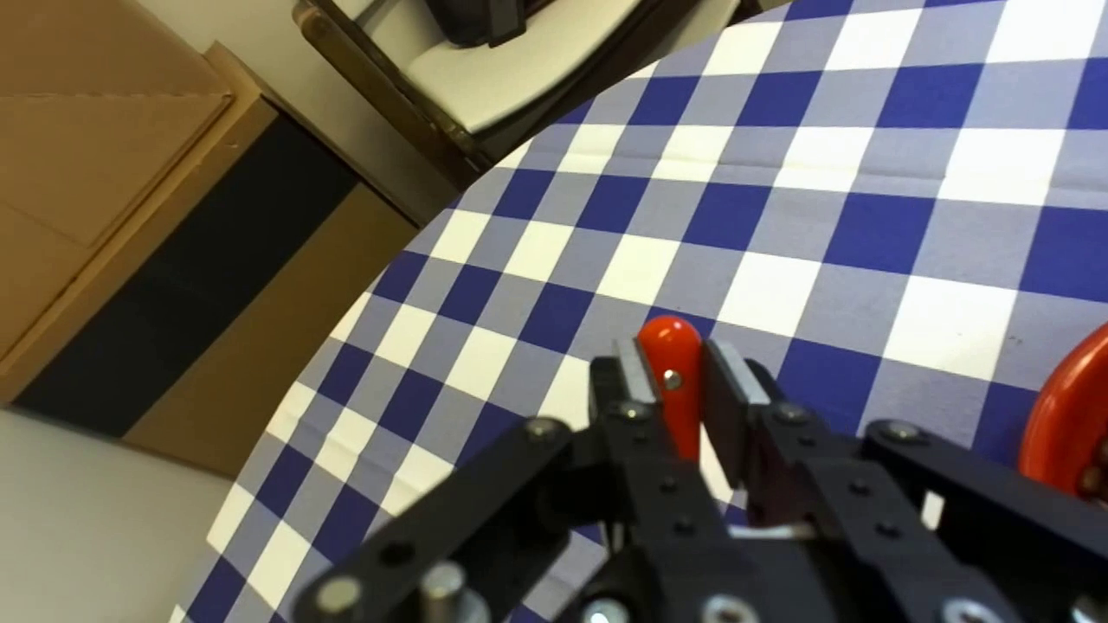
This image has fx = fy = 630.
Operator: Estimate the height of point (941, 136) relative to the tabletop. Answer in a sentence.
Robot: Relative to the tabletop, the height of point (941, 136) is 0.0 cm.
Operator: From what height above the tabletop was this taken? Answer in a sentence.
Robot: The camera is 30.1 cm above the tabletop.
